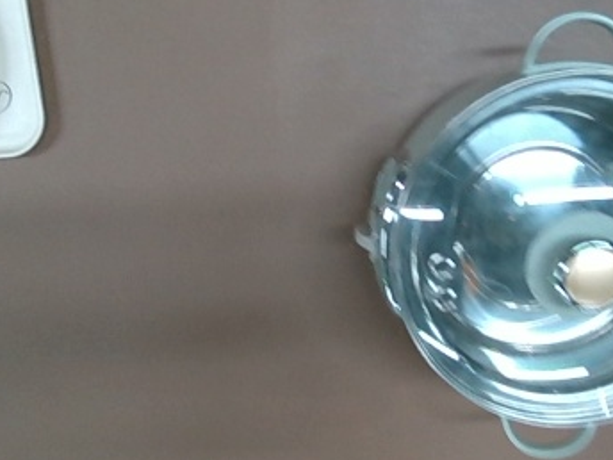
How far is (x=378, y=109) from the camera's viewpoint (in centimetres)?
57.0

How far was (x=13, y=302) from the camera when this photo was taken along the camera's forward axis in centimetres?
62.8

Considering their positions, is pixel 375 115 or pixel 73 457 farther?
pixel 73 457

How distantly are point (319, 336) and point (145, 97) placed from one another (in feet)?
0.824

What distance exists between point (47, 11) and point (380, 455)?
18.77 inches

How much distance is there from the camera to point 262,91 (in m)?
0.577

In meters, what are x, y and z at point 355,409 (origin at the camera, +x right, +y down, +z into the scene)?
(0.045, 0.163, 0.618)

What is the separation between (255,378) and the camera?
62.1cm

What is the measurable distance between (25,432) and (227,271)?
0.248 metres

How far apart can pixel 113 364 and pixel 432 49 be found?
39.1 centimetres

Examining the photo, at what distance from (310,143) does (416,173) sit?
13.9 cm

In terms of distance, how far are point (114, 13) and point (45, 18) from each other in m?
0.058

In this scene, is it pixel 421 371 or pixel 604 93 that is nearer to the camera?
pixel 604 93

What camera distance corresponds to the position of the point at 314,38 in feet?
1.855

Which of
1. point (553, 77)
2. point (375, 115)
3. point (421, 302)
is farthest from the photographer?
point (375, 115)

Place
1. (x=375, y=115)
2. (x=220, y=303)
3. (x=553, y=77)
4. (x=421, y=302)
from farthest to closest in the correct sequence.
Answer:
1. (x=220, y=303)
2. (x=375, y=115)
3. (x=421, y=302)
4. (x=553, y=77)

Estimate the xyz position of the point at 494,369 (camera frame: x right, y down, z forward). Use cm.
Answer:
(13.9, 10.4, 49.9)

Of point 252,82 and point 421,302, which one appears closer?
point 421,302

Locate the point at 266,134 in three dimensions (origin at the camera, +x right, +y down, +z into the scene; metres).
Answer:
(-0.032, -0.079, 0.583)

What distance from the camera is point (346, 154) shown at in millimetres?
579

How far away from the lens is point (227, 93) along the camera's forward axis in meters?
0.580

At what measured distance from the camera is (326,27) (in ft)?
1.847

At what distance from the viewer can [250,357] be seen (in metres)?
0.618
